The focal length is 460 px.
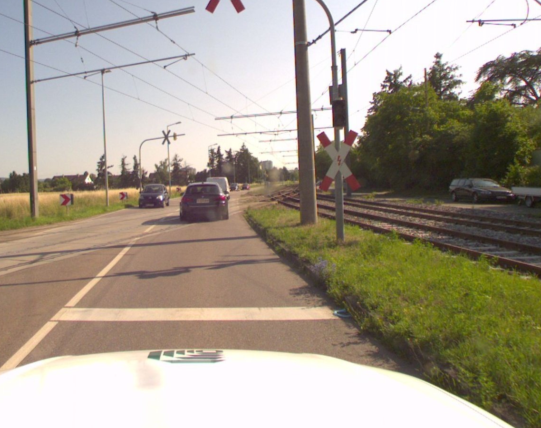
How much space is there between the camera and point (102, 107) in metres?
27.3

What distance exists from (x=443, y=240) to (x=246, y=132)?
101 feet

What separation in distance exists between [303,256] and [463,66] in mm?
81121

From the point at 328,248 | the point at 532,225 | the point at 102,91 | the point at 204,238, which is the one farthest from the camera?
the point at 102,91

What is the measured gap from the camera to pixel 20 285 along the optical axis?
6167mm

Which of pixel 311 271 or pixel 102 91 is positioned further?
pixel 102 91

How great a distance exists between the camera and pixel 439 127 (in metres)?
45.2

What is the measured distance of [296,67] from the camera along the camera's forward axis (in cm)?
1325

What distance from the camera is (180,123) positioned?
52263 mm

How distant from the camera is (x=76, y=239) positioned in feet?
38.1

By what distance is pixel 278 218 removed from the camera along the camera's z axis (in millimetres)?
15452

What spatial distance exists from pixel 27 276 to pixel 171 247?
12.2 feet

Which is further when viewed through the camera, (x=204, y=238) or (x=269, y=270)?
(x=204, y=238)

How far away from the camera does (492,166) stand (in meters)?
33.3

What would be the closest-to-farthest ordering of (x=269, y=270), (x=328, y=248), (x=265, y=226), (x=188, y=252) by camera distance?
1. (x=269, y=270)
2. (x=328, y=248)
3. (x=188, y=252)
4. (x=265, y=226)

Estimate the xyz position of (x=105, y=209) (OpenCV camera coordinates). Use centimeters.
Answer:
(-918, -24, 2432)

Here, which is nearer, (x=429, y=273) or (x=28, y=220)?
(x=429, y=273)

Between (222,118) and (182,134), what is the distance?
17.1 ft

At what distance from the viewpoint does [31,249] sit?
9742 mm

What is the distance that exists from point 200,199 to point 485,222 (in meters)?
9.65

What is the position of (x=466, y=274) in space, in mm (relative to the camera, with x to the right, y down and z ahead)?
(1977, 604, 5451)

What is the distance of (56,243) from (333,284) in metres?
7.54

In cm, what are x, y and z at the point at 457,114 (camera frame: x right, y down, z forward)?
(1716, -956, 4776)
